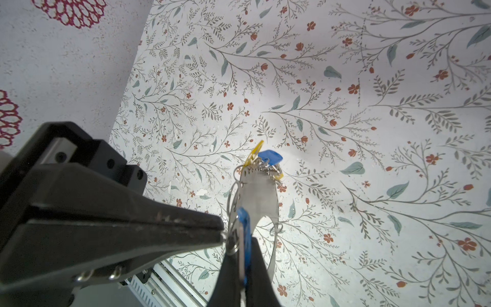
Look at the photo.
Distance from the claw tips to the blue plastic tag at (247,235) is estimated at 13 mm.
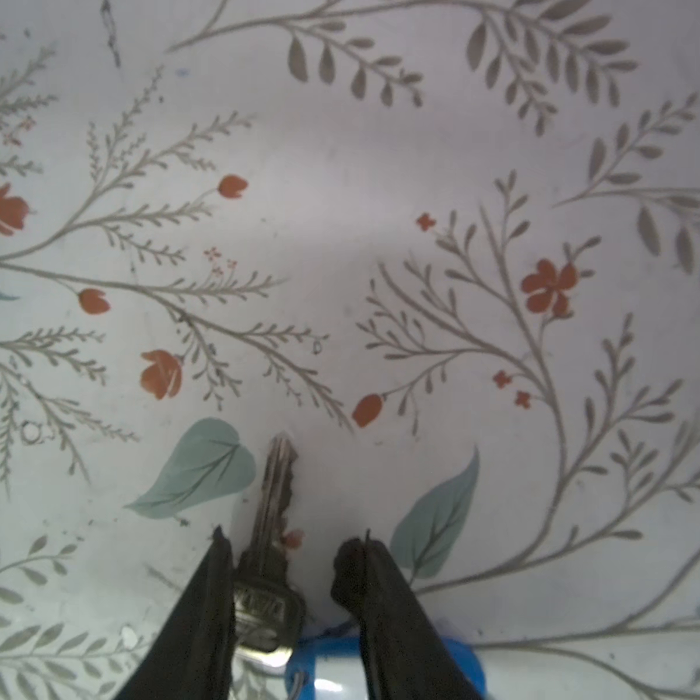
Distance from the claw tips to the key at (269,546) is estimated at 8 mm.
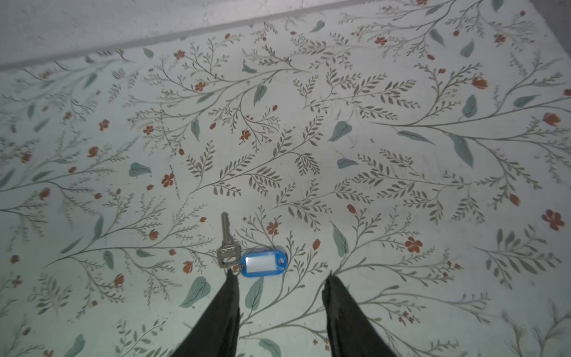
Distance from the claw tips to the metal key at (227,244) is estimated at 134 mm.
